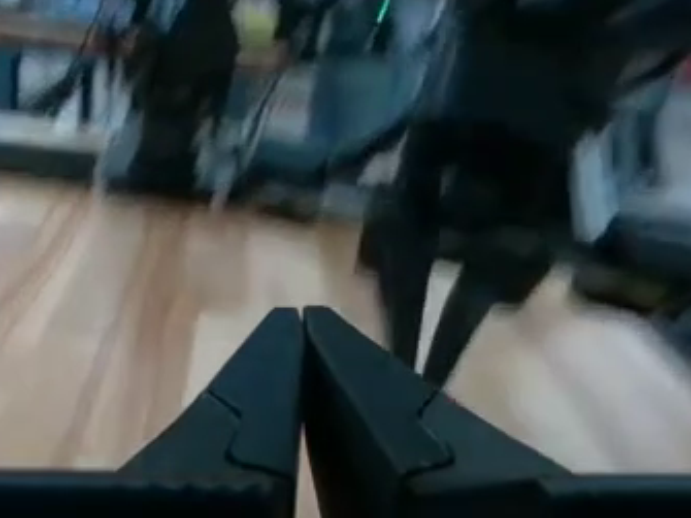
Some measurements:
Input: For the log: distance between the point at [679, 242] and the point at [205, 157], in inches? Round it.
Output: 17 inches
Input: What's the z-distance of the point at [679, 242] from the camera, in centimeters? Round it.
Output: 28 centimeters
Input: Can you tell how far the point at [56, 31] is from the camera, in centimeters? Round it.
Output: 154 centimeters
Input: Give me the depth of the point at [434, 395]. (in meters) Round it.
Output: 0.08 meters
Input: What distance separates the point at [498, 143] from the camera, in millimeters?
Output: 274 millimeters
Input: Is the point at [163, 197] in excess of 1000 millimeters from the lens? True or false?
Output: false
